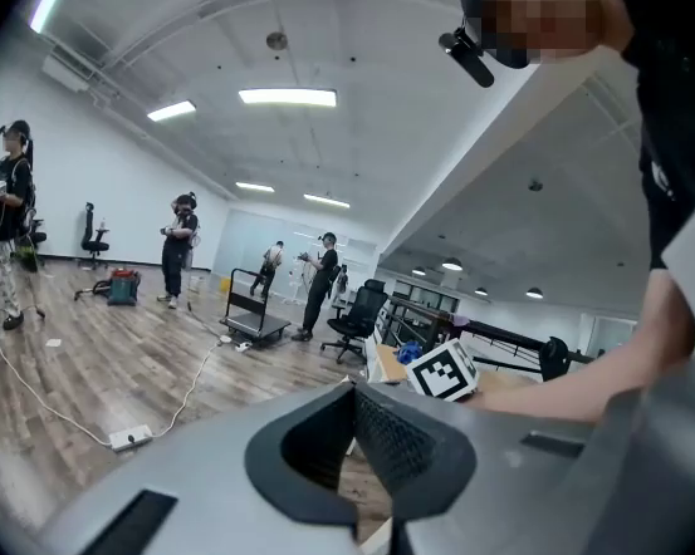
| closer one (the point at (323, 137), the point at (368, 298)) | point at (368, 298) |
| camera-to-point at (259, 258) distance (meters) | 5.82 |
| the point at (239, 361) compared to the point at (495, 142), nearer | point at (495, 142) |
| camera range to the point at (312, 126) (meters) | 3.11 |
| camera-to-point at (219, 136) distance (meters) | 3.57 |
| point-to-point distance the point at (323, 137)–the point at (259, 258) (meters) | 4.05 |
